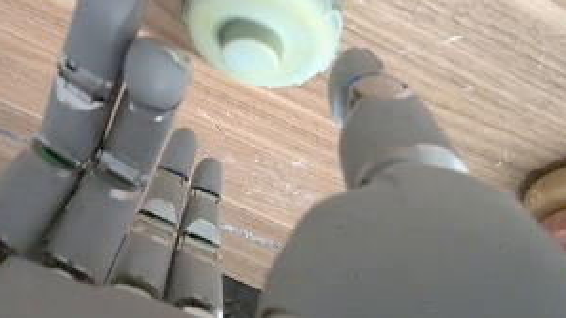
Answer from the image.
**does the camera sit more than 30 centimetres from the pale green knob at pixel (263, 14)
True or false?**
false

**does the camera sit more than 22 centimetres from the spot at pixel (225, 229)
True or false?**
true

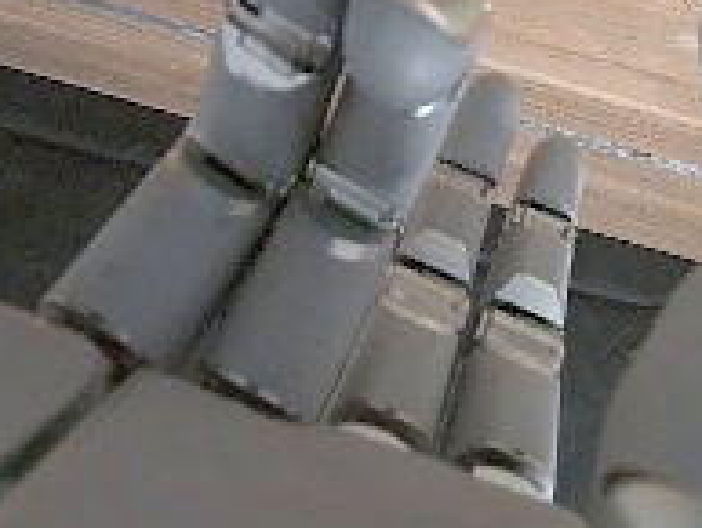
**does the camera sit more than 50 centimetres from the spot at pixel (20, 78)
True or false?**
true

**does the camera sit more than 96 centimetres from the spot at pixel (74, 60)
True or false?**
false

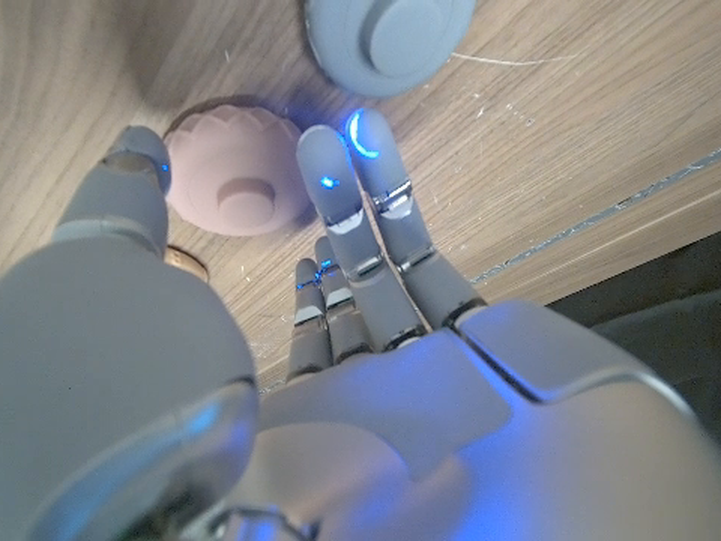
**does the camera sit more than 5 centimetres from the grey disk at pixel (388, 36)
True or false?**
true

**does the camera sit more than 7 centimetres from the dusty-pink disk at pixel (232, 170)
True or false?**
true

